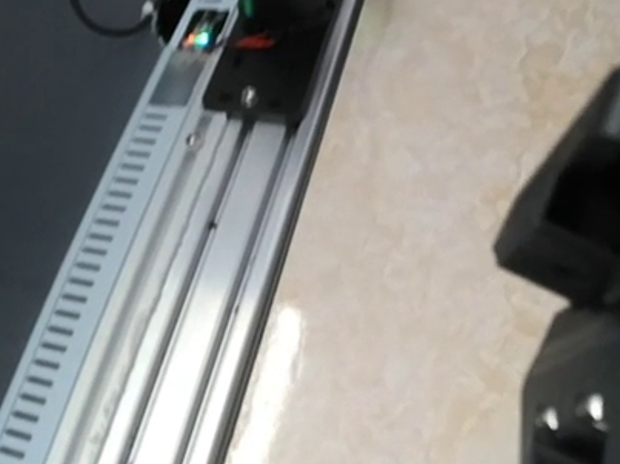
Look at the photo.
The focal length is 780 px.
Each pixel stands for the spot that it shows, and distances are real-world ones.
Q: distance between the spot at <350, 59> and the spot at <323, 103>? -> 4.3 centimeters
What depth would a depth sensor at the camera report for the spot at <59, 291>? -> 46.0 centimeters
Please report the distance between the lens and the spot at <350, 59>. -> 53.2 centimeters
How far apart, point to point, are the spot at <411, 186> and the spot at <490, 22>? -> 15.3 centimeters
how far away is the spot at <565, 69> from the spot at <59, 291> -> 35.4 centimeters
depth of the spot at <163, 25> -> 57.5 centimeters
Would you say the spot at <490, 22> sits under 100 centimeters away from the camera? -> Yes
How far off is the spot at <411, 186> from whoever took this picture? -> 46.8 centimeters
